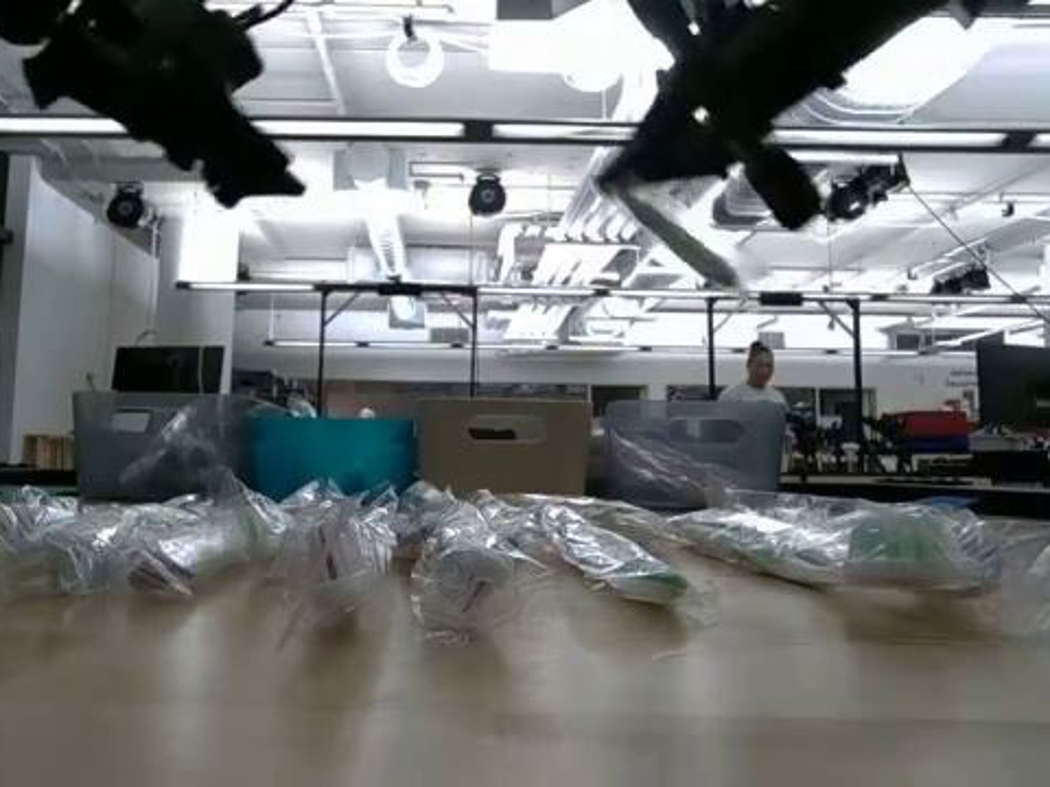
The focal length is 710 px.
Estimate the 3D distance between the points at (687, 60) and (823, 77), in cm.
7.5
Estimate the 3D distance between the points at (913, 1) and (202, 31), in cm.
45.5
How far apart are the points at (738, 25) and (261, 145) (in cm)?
31.9
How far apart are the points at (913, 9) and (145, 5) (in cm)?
52.4
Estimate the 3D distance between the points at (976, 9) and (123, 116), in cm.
53.6
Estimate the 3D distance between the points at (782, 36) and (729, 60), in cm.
2.8
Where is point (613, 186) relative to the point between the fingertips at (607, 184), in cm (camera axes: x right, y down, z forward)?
0.3, 0.4, -0.8
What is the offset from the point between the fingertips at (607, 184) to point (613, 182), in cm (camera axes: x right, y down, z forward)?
0.2, 0.1, -1.0
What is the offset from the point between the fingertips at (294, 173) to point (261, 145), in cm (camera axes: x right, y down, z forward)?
-1.7, -1.1, -2.8
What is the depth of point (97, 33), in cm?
53.8
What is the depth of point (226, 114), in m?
0.50
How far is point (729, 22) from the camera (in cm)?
43.3
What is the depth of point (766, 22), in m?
0.40
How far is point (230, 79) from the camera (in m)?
0.56
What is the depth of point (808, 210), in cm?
45.1
